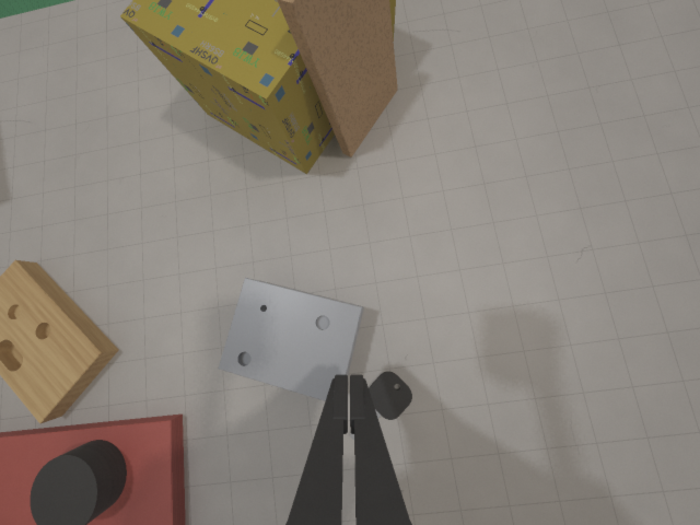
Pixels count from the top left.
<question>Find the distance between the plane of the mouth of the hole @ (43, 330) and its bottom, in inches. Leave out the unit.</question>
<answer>0.2</answer>
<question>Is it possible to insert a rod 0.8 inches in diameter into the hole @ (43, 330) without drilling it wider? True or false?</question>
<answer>false</answer>
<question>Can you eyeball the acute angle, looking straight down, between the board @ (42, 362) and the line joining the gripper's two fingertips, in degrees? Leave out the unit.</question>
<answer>39</answer>
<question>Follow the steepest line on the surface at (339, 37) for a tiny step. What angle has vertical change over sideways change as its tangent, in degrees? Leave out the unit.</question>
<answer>80</answer>
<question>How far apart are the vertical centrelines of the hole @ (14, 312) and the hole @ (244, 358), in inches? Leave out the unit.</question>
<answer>7.2</answer>
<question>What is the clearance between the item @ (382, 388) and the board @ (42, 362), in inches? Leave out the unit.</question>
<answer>7.0</answer>
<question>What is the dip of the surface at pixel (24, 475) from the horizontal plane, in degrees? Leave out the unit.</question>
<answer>0</answer>
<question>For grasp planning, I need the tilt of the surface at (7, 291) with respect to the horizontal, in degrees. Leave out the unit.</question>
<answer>0</answer>
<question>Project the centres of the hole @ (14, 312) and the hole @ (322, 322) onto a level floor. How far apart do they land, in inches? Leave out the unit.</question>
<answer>9.0</answer>
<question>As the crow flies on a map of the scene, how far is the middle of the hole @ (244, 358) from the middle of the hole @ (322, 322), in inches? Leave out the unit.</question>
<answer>2.0</answer>
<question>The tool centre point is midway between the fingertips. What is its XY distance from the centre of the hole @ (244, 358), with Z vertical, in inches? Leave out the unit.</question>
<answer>2.6</answer>
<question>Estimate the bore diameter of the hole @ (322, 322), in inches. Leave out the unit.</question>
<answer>0.3</answer>
